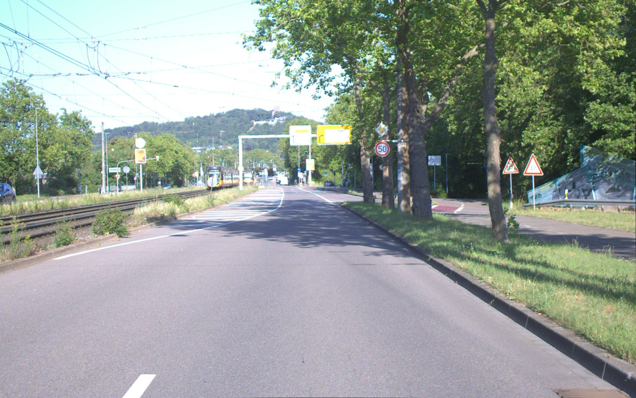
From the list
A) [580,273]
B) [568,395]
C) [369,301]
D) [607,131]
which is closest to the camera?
[568,395]

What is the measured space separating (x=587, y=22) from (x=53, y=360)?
96.5 feet

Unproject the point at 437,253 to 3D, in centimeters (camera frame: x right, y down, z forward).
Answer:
(237, 112, 2207)

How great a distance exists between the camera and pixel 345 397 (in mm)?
8106

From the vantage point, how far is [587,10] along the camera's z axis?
3543cm

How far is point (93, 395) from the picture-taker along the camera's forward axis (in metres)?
8.13

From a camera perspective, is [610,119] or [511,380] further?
[610,119]

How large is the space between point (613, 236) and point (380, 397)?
23203mm

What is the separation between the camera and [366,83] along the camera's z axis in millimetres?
59354

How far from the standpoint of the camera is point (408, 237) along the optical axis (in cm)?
2779

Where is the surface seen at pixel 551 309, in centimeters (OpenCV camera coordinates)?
(245, 118, 1179)

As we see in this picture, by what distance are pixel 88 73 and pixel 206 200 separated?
11846 millimetres

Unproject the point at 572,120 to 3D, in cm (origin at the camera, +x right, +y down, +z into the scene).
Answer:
(1518, -439, 6709)

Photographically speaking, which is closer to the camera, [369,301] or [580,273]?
[369,301]

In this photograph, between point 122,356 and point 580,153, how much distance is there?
199ft

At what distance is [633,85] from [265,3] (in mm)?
22096

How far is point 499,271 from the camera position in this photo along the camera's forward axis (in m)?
16.2

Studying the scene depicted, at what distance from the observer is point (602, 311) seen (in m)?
11.4

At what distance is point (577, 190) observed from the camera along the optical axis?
64.9 m

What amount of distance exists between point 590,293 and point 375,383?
5.12 m

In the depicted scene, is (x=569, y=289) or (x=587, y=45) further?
(x=587, y=45)

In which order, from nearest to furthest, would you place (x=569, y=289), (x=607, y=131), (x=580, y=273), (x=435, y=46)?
(x=569, y=289) < (x=580, y=273) < (x=435, y=46) < (x=607, y=131)

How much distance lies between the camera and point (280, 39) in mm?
49457
